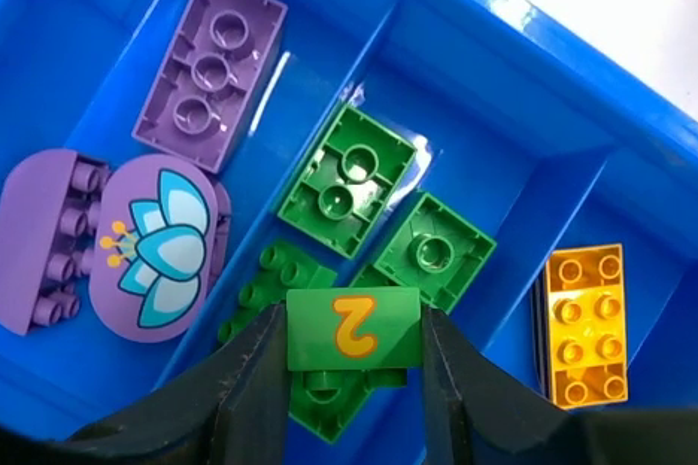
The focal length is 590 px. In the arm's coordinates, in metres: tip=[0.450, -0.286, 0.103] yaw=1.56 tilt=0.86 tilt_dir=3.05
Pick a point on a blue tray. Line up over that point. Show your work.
Blue tray: pixel (35, 54)
Where the gripper would land: (356, 317)
Gap right in the picture ≈ -0.092 m
Gap up in the picture ≈ 0.075 m
Picture right, in the arm's axes = (cos(yaw), sin(yaw)) = (cos(1.56), sin(1.56)) = (0.011, 1.000)
Picture up, in the arm's axes = (-sin(yaw), cos(yaw)) = (-1.000, 0.011)
Move = gap right × picture right + gap up × picture up = -0.092 × (0.011, 1.000) + 0.075 × (-1.000, 0.011) = (-0.076, -0.091) m
Goal = tip + move = (0.450, -0.286) + (-0.076, -0.091) = (0.374, -0.377) m
Distance to move = √((-0.076)² + (-0.091)²) = 0.119 m
Lined up to begin with (within 0.02 m)? 0.119 ≥ 0.02, so no
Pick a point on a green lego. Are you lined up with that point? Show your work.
Green lego: pixel (352, 173)
Where the gripper would land: (356, 317)
Gap right in the picture ≈ 0.003 m
Gap up in the picture ≈ 0.044 m
Picture right, in the arm's axes = (cos(yaw), sin(yaw)) = (cos(1.56), sin(1.56)) = (0.011, 1.000)
Picture up, in the arm's axes = (-sin(yaw), cos(yaw)) = (-1.000, 0.011)
Move = gap right × picture right + gap up × picture up = 0.003 × (0.011, 1.000) + 0.044 × (-1.000, 0.011) = (-0.044, 0.003) m
Goal = tip + move = (0.450, -0.286) + (-0.044, 0.003) = (0.406, -0.283) m
Distance to move = √((-0.044)² + 0.003²) = 0.044 m
Lined up (within 0.02 m)? 0.044 ≥ 0.02, so no
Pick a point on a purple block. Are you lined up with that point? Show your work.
Purple block: pixel (222, 51)
Where the gripper would land: (356, 317)
Gap right in the picture ≈ -0.043 m
Gap up in the picture ≈ 0.086 m
Picture right, in the arm's axes = (cos(yaw), sin(yaw)) = (cos(1.56), sin(1.56)) = (0.011, 1.000)
Picture up, in the arm's axes = (-sin(yaw), cos(yaw)) = (-1.000, 0.011)
Move = gap right × picture right + gap up × picture up = -0.043 × (0.011, 1.000) + 0.086 × (-1.000, 0.011) = (-0.086, -0.042) m
Goal = tip + move = (0.450, -0.286) + (-0.086, -0.042) = (0.364, -0.328) m
Distance to move = √((-0.086)² + (-0.042)²) = 0.096 m
Lined up (within 0.02 m)? 0.096 ≥ 0.02, so no
